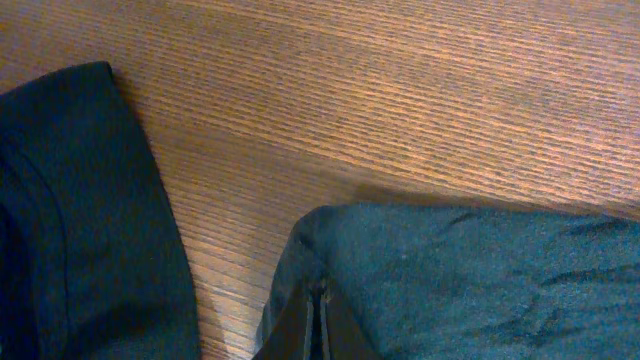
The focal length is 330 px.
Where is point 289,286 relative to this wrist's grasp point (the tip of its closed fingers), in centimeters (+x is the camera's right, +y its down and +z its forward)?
(-1.2, 1.1, 4.3)

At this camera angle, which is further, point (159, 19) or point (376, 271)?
point (159, 19)

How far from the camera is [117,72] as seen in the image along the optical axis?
0.171m

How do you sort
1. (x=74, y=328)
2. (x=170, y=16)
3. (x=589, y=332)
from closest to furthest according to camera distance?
(x=589, y=332) → (x=74, y=328) → (x=170, y=16)

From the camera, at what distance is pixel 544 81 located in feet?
0.429

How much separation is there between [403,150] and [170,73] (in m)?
0.122

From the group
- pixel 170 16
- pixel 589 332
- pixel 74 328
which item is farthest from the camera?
pixel 170 16

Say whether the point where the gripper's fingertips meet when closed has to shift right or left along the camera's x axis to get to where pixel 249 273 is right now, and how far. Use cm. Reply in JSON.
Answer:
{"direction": "left", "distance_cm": 3.1}

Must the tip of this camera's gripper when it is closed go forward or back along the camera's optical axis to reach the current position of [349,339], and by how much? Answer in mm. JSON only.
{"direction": "back", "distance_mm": 35}

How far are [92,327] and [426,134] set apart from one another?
167 millimetres

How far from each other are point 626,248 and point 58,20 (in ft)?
0.953

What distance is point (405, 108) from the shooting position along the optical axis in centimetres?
14.1

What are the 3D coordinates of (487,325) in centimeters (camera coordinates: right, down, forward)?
(6.6, 5.7, 12.7)

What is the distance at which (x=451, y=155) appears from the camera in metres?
0.135

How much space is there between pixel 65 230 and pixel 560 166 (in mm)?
217

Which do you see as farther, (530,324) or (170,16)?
(170,16)

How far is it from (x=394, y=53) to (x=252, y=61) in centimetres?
6.7

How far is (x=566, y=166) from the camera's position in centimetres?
12.7

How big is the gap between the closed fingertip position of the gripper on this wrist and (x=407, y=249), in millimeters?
52

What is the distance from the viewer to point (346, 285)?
136 millimetres

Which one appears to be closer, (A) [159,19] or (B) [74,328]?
(B) [74,328]

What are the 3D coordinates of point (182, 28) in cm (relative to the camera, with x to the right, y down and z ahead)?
(-7.1, -7.8, 16.5)

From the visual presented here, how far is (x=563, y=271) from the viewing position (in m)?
0.122

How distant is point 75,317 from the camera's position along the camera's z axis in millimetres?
142

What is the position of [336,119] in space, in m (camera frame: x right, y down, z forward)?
(0.007, -0.027, 0.146)

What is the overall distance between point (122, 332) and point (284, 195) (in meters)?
0.091

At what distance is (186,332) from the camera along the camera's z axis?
142 millimetres
